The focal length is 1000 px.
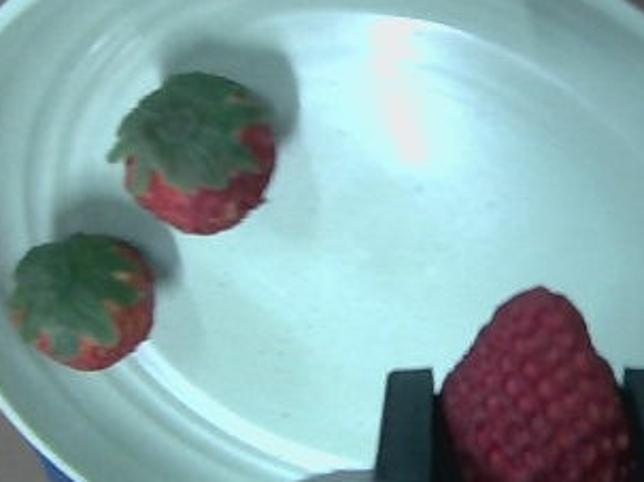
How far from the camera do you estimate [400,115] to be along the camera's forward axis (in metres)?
0.206

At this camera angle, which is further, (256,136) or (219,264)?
(219,264)

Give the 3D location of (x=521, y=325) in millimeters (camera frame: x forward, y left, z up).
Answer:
(141, -29, -12)

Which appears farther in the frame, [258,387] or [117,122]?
[258,387]

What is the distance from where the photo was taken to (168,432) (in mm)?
281

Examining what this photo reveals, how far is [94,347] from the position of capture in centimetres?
23.1

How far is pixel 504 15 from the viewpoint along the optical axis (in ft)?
0.586

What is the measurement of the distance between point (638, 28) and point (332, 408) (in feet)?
0.475

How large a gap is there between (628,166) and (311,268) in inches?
3.18

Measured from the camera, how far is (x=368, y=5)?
187 mm

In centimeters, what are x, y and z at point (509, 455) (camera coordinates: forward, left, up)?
(13.3, -2.5, -2.9)

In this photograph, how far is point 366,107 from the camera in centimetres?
20.7

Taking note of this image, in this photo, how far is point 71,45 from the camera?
0.202 meters

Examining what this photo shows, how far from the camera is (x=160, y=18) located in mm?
198

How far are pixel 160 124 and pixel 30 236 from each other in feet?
0.207

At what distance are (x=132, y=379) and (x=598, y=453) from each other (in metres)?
0.165

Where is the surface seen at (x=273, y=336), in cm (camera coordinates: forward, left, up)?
(25.7, 1.2, -2.4)

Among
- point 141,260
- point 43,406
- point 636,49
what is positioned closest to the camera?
point 636,49

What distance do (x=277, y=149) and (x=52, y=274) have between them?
58mm

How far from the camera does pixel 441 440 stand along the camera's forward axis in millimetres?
142

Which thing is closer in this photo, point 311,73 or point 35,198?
point 311,73

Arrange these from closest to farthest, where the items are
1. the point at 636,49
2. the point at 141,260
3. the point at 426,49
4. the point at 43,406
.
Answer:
the point at 636,49
the point at 426,49
the point at 141,260
the point at 43,406
